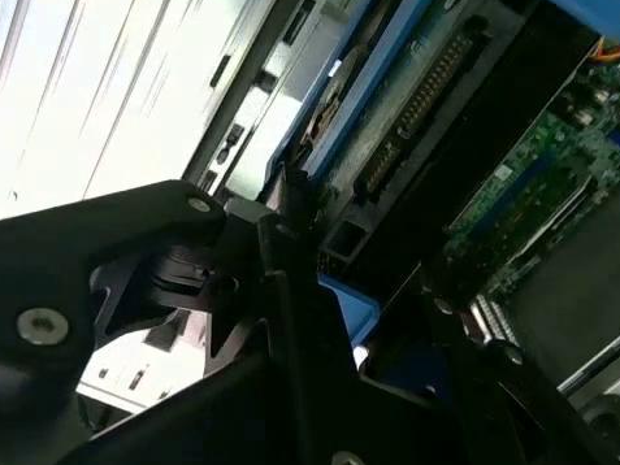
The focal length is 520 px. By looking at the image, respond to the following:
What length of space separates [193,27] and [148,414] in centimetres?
42.3

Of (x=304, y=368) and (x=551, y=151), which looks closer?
(x=304, y=368)

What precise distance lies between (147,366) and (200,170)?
39.8cm

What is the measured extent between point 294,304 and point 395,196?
4.2cm

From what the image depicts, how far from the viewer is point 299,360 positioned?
0.252 feet

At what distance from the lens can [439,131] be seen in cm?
11.2

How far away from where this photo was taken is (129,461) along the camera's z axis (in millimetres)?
59

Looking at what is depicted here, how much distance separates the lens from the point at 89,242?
84 mm

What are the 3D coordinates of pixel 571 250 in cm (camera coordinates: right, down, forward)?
(25.3, 1.7, 50.0)

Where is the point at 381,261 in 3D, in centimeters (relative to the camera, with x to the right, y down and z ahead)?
(1.7, 0.7, 12.4)

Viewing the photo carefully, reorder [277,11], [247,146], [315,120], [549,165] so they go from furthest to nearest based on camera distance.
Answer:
[549,165]
[247,146]
[277,11]
[315,120]

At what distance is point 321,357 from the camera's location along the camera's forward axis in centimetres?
8.0

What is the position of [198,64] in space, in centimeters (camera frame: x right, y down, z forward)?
(-9.6, -14.5, 44.8)

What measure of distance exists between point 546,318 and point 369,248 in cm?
41.2

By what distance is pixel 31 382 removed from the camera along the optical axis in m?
0.061

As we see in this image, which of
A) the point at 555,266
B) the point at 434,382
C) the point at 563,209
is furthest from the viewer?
the point at 555,266

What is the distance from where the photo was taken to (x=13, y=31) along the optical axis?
432 mm

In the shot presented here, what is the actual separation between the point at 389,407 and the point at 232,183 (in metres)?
0.256

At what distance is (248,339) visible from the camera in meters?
0.093

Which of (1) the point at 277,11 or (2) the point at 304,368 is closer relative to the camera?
(2) the point at 304,368

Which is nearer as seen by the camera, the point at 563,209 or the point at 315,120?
the point at 315,120

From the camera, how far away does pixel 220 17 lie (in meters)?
0.430

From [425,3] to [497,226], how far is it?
389 millimetres
